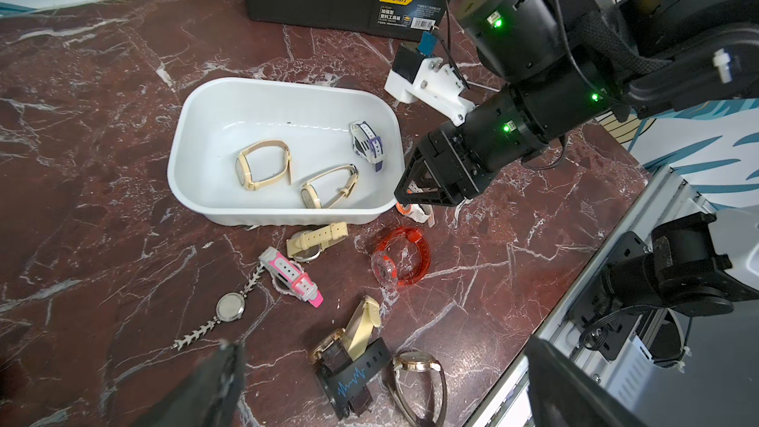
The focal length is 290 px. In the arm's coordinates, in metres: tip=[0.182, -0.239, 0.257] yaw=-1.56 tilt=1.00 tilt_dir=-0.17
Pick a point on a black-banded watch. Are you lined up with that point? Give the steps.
Black-banded watch: at (351, 372)
Going straight down, the gripper lands at: (325, 357)
Offset right in the image ≈ 0.023 m
Offset up in the image ≈ -0.010 m
Image right, in the arm's axes = (cos(yaw), sin(yaw)) = (cos(-1.56), sin(-1.56)) = (0.011, -1.000)
Image up, in the arm's axes = (-sin(yaw), cos(yaw)) = (1.000, 0.011)
Move = offset right · image right + offset up · image up = 0.023 · (0.011, -1.000) + (-0.010) · (1.000, 0.011) = (-0.010, -0.023) m
New position = tip + move = (0.182, -0.239) + (-0.010, -0.023) = (0.172, -0.262) m
Length of the move = √((-0.010)² + (-0.023)²) = 0.025 m
Lined up (within 0.02 m)? 0.025 ≥ 0.02, so no
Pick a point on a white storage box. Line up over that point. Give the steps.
White storage box: at (183, 130)
Going straight down, the gripper lands at: (325, 357)
Offset right in the image ≈ -0.170 m
Offset up in the image ≈ 0.203 m
Image right, in the arm's axes = (cos(yaw), sin(yaw)) = (cos(-1.56), sin(-1.56)) = (0.011, -1.000)
Image up, in the arm's axes = (-sin(yaw), cos(yaw)) = (1.000, 0.011)
Move = offset right · image right + offset up · image up = -0.170 · (0.011, -1.000) + 0.203 · (1.000, 0.011) = (0.201, 0.172) m
New position = tip + move = (0.182, -0.239) + (0.201, 0.172) = (0.383, -0.067) m
Length of the move = √(0.201² + 0.172²) = 0.265 m
Lined up before moving (within 0.02 m)? 0.265 ≥ 0.02, so no
